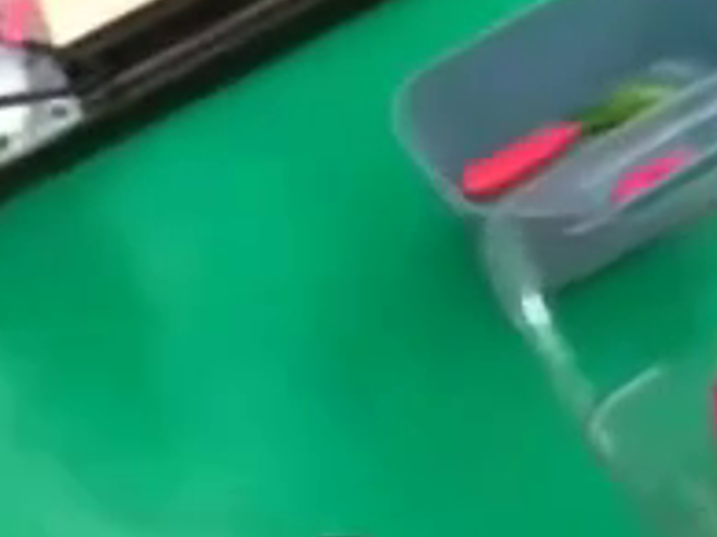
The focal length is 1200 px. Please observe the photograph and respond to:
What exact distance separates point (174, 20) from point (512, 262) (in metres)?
0.284

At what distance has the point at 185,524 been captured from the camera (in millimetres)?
471

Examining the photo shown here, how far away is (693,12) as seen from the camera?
20.53 inches

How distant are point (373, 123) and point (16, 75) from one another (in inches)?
7.09

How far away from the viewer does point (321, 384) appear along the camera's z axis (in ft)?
1.625

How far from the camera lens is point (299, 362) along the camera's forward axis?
507 mm

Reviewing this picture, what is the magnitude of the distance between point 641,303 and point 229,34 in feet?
0.932

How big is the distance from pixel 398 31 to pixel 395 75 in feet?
0.112

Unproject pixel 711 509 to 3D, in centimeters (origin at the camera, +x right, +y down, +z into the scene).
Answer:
(12.3, 8.3, 39.8)

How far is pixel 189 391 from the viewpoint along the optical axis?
1.694 ft

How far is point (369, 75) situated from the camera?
2.029 feet

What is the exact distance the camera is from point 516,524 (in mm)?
420

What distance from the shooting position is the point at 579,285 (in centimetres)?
48.4

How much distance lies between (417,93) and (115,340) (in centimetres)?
17.2

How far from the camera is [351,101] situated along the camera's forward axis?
2.002 ft

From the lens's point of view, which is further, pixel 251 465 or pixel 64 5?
pixel 64 5

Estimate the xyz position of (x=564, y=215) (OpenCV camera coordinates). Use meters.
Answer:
(0.079, -0.020, 0.453)

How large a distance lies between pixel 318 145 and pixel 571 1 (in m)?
0.145

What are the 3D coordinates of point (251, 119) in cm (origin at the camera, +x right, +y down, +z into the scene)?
(-4.9, -7.2, 62.4)
